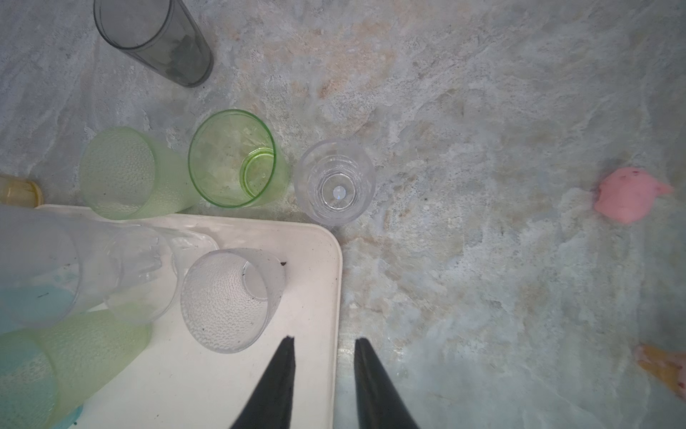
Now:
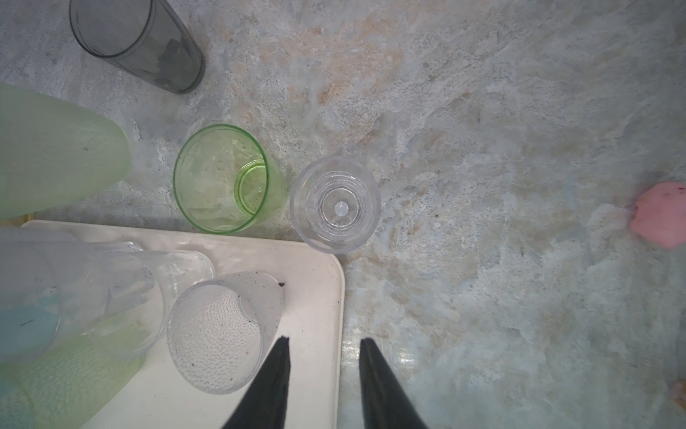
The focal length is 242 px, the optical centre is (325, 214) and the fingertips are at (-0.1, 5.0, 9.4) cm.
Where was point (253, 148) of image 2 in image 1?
[260, 135]
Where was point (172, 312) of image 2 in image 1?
[185, 279]
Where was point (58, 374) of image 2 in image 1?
[74, 341]
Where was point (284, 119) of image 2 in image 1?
[287, 111]
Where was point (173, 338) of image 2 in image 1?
[185, 303]
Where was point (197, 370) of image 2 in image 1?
[207, 334]
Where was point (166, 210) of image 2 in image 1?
[174, 195]
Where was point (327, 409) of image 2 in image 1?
[325, 381]
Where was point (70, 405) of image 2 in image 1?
[86, 370]
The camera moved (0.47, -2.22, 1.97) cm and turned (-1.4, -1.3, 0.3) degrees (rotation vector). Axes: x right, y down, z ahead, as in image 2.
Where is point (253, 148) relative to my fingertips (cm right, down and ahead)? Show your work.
Match in image 1: (260, 135)
Lens distortion: small
With the camera's turn undone = (260, 135) rotated by (1.4, 1.3, -0.3) degrees = (265, 129)
Parallax in y = 129 - 148 = -19 px
Pixels from centre = 129 - 214 = -85 px
Depth = (focal length * move down - pixels from centre * move ahead) / parallax = (242 * (-2.22) - (-85) * 1.97) / (-19) = (-537.24 - (-167.45)) / (-19) = -369.79 / (-19) = 19.5 cm
Right of the camera: about -5.8 cm
Down from the camera: about -5.0 cm
Offset = (right, down, depth) - fingertips = (-5.8, -5.0, 19.5) - (-0.1, 5.0, 9.4) = (-5.7, -10.0, 10.1) cm
Between the fingers? no
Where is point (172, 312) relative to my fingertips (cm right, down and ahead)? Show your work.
Match in image 1: (185, 279)
Lens distortion: small
With the camera's turn undone = (185, 279) rotated by (1.4, 1.3, -0.3) degrees = (193, 273)
Parallax in y = 273 - 312 = -39 px
Pixels from centre = 273 - 214 = 59 px
Depth = (focal length * move down - pixels from centre * move ahead) / parallax = (242 * (-2.22) - 59 * 1.97) / (-39) = (-537.24 - 116.23) / (-39) = -653.47 / (-39) = 16.8 cm
Right of the camera: about -10.6 cm
Down from the camera: about 6.4 cm
Offset = (right, down, depth) - fingertips = (-10.6, 6.4, 16.8) - (-0.1, 5.0, 9.4) = (-10.5, 1.4, 7.4) cm
Between the fingers? no
